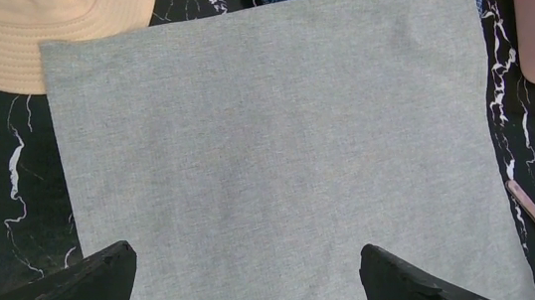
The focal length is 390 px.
Q: How far ahead of your fingertips is the straw hat, counting only the way the gripper faces (cm)?
A: 23.3
Q: How far sideways must you move the gripper to be aligned with the straw hat (cm)? Positive means left.
A: 20.3
Q: What is the current distance between the fingertips and the cloth located at (257, 143) (cm)?
A: 27.1
